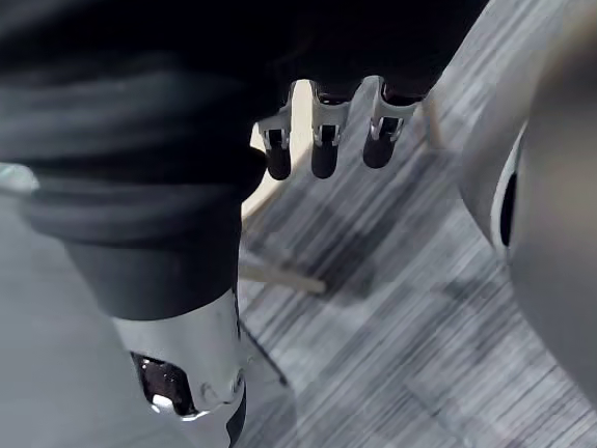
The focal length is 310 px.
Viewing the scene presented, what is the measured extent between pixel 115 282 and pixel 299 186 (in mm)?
673

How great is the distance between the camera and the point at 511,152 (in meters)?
0.10

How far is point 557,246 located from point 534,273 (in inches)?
0.51

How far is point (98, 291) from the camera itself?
0.07m

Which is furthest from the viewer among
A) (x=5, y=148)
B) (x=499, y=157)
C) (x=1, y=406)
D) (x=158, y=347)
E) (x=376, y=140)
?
(x=1, y=406)

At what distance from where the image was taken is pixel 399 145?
2.170ft

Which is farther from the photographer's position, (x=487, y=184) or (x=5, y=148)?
(x=487, y=184)

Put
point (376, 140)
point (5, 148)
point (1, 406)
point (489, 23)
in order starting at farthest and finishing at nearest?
point (489, 23) → point (1, 406) → point (376, 140) → point (5, 148)

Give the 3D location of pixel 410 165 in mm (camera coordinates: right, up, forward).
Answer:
(222, 115, 643)

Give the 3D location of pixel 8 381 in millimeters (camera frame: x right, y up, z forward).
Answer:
(-297, -161, 300)

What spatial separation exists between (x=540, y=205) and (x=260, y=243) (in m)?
0.67

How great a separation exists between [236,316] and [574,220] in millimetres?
94

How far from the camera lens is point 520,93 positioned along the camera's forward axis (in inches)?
4.24

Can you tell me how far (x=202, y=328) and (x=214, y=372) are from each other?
22mm

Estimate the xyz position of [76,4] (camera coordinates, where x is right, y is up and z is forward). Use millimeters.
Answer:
(-27, 26, 38)

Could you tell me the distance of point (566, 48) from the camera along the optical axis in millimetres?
94

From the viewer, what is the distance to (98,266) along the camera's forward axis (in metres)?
0.06

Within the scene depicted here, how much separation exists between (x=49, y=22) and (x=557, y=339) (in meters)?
0.14

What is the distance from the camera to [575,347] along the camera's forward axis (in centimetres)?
8.9

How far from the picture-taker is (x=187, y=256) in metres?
0.07

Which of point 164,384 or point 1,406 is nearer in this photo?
point 164,384

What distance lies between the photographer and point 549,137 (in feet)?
0.30
